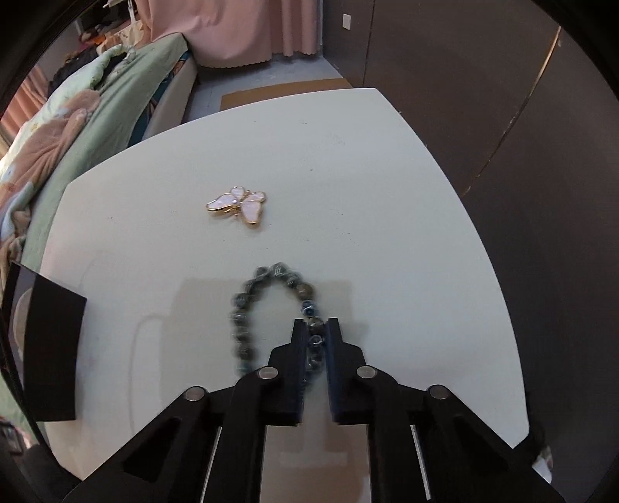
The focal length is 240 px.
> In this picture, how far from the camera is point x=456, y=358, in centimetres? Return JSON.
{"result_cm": 11.2}
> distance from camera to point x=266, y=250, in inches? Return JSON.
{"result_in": 5.6}
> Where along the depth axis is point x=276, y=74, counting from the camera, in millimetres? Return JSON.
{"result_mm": 1033}
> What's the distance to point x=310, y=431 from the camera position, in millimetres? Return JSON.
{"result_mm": 102}
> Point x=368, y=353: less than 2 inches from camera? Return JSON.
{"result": false}
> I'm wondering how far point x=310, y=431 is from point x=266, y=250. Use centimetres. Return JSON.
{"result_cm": 10.6}
